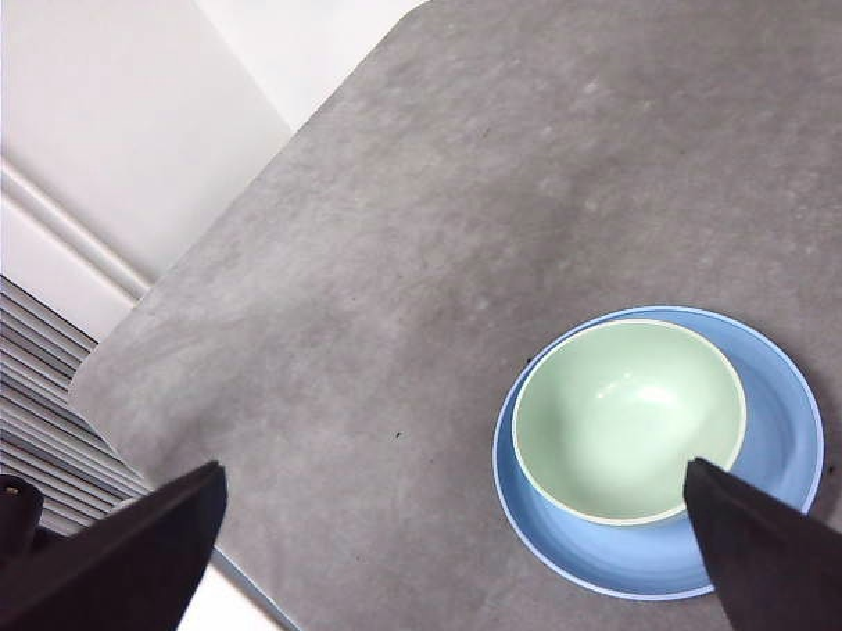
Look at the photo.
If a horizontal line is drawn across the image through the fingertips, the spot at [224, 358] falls above it.
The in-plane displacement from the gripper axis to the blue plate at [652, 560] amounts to 11.5 cm to the right and 18.7 cm down.
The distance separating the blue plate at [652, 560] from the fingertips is 29.0 cm.
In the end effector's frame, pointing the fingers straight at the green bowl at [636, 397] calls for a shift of 12.4 cm to the right and 12.7 cm down.
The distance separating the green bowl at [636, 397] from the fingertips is 33.2 cm.
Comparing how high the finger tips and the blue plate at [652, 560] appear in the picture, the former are higher.
